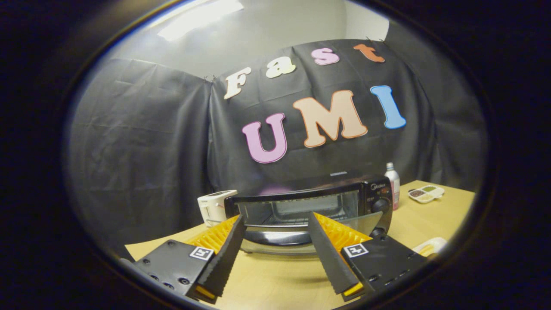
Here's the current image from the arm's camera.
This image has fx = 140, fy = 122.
> Would you say the bottle at (393, 183) lies more than 600 mm from where the camera is?
no
> From the camera, how far is the black toaster oven at (310, 206), in mm?
452
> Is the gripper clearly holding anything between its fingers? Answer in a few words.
No, nothing clearly held.
> The black toaster oven at (310, 206) and the bottle at (393, 183): distance, in mm?
318
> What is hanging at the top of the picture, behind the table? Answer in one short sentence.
It is a black cloth with colourful letters on it.
> what depth is the spot at (342, 70) at
Answer in mm.
676
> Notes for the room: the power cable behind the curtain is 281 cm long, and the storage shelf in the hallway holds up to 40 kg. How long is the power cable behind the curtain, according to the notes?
281 cm
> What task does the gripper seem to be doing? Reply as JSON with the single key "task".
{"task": "reaching toward the appliance on the table, perhaps to open or close it"}
